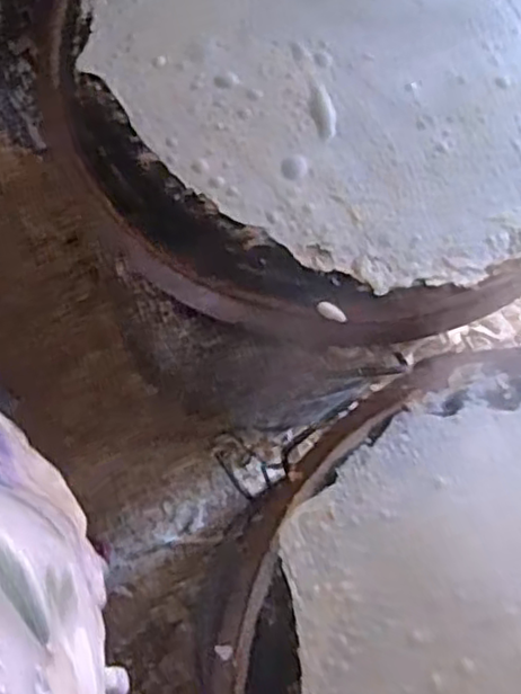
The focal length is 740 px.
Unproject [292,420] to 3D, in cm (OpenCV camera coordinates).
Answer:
(5.3, 12.2, 131.3)

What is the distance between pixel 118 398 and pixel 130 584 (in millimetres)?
308

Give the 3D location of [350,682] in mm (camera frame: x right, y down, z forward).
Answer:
(65, 247, 600)

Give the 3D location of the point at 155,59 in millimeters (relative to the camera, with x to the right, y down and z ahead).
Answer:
(-105, -289, 704)

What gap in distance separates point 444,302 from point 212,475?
73.1 cm

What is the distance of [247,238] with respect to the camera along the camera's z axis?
0.67 meters

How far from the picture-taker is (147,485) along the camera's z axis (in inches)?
52.25

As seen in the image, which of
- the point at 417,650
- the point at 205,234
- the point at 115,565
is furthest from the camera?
the point at 115,565

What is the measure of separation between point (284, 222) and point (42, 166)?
33.79 inches

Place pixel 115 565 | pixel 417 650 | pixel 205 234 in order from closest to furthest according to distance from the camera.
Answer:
pixel 417 650, pixel 205 234, pixel 115 565

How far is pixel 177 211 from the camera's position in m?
0.68

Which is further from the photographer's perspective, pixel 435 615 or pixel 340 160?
pixel 340 160

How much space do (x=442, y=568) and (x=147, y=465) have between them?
0.79 m

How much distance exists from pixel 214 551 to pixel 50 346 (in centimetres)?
46.8

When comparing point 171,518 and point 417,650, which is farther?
point 171,518

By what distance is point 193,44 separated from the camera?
0.70 meters

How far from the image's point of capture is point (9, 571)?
272 mm

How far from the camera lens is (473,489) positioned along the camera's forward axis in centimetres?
64.5

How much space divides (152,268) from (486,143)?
343 mm

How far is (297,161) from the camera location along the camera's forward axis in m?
0.69

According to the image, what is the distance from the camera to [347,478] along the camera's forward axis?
636 mm

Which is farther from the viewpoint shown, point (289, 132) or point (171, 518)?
point (171, 518)

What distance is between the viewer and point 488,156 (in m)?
0.71
